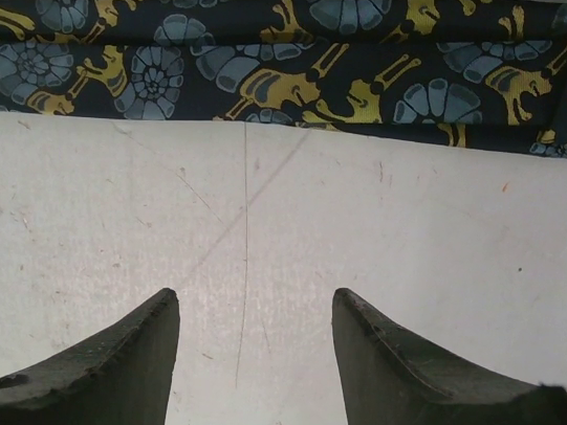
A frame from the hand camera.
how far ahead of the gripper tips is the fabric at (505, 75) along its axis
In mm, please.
~91 millimetres

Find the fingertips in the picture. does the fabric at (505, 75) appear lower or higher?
Higher

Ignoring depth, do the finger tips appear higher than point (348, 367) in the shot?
Yes

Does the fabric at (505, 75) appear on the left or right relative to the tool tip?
Right

